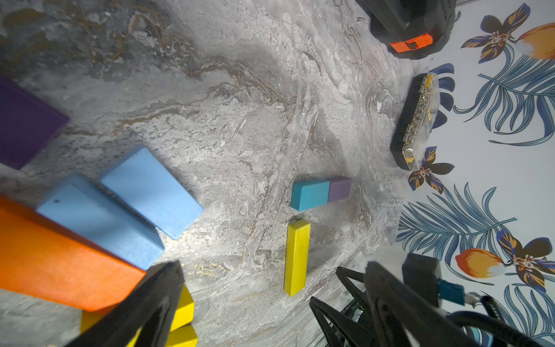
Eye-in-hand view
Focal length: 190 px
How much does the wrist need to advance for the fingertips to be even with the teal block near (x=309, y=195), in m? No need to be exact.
Approximately 0.13 meters
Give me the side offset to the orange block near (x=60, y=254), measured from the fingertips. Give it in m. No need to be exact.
0.11 meters to the left
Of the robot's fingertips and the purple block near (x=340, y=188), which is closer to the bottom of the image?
The robot's fingertips
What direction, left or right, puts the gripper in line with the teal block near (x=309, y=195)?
Right
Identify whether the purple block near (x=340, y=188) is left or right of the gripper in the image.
Right
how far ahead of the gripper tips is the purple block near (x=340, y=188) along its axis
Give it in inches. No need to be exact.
Approximately 7 inches
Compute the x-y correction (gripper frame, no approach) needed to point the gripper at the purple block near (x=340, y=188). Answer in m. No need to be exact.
0.10 meters to the right / 0.07 meters down
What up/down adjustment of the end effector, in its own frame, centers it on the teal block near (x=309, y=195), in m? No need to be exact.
0.05 meters down
